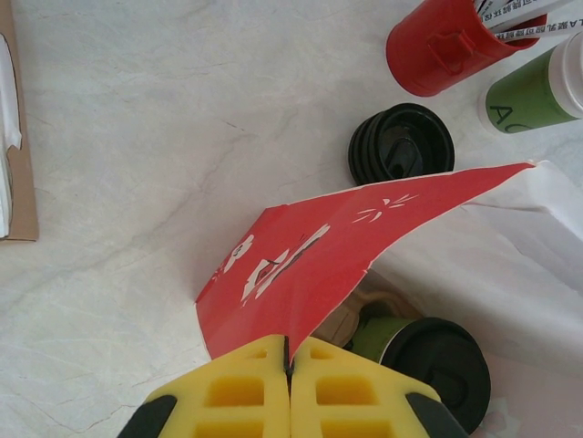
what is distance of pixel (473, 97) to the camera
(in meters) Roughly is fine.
0.44 m.

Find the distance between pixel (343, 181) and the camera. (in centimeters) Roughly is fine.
It's roughly 37 cm from the lens.

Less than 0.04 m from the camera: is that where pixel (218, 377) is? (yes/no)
No.

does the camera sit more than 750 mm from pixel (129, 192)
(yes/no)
No.

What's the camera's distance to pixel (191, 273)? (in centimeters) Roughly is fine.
I'd say 31 cm.

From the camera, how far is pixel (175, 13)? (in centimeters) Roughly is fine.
It's roughly 32 cm from the lens.

